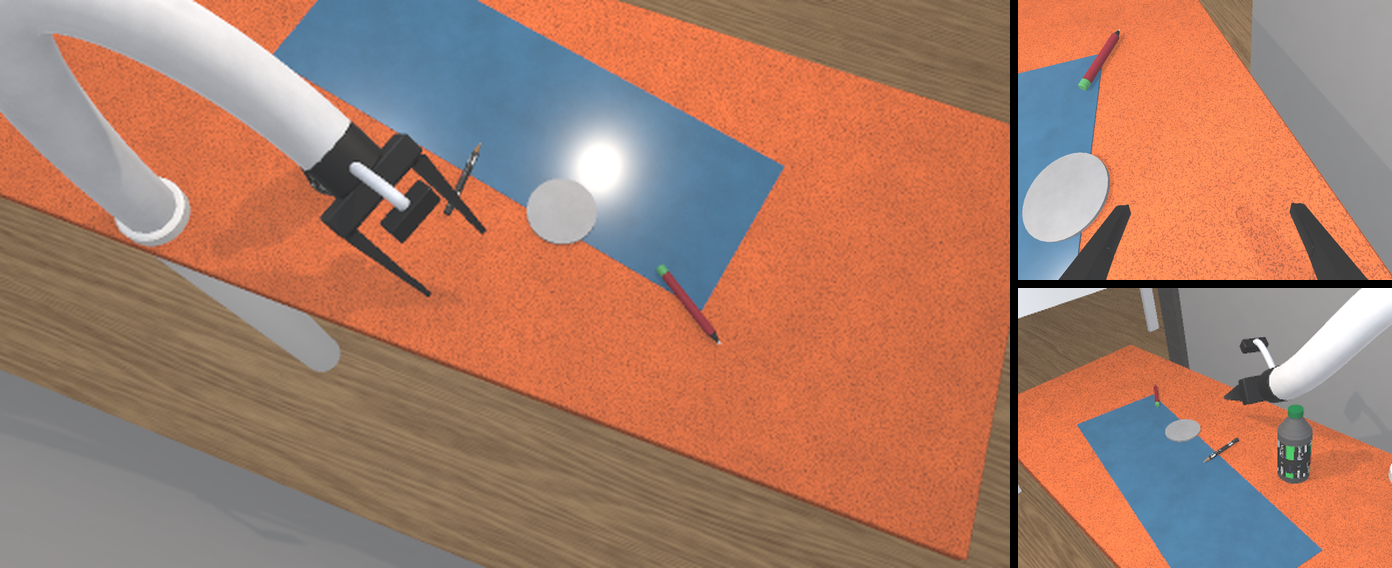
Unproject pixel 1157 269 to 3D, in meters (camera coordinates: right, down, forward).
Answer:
(-0.040, 0.108, 0.183)

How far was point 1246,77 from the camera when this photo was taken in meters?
0.27

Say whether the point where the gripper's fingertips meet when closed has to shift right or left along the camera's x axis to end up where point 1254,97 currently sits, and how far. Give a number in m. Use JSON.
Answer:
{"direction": "right", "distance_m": 0.055}

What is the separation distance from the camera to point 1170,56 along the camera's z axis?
12.23 inches

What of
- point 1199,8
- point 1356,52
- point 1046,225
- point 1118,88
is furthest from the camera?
point 1356,52

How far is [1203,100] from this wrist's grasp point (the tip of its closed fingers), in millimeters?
163

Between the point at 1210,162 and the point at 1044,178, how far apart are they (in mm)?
181

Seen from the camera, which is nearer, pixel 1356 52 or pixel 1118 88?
pixel 1118 88

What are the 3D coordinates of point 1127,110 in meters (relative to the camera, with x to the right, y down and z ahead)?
(-0.097, -0.037, 0.273)

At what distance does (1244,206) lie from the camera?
0.20 meters

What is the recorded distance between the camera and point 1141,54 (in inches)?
12.70

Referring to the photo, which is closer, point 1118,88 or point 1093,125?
point 1093,125

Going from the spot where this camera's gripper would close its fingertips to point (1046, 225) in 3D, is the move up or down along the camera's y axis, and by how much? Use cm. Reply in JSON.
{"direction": "down", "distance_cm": 4.4}

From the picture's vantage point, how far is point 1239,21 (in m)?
1.78

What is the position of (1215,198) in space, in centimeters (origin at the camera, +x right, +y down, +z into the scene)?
(1.0, 5.4, 20.4)

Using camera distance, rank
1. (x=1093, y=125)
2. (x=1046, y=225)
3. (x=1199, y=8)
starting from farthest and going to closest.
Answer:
1. (x=1199, y=8)
2. (x=1093, y=125)
3. (x=1046, y=225)

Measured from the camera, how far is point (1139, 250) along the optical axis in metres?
0.19

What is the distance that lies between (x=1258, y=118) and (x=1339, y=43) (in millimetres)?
379

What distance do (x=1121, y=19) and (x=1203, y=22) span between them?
15.1 cm

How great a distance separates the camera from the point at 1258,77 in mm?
975

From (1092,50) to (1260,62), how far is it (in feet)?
2.32

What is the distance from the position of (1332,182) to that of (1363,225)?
143 mm

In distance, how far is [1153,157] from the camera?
23.5 cm

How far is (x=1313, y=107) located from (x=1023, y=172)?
0.69 meters

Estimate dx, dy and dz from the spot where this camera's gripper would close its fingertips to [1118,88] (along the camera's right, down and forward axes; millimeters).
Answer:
(-120, -108, 170)

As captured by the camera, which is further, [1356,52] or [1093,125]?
[1356,52]

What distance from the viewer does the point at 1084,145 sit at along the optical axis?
25.6 centimetres
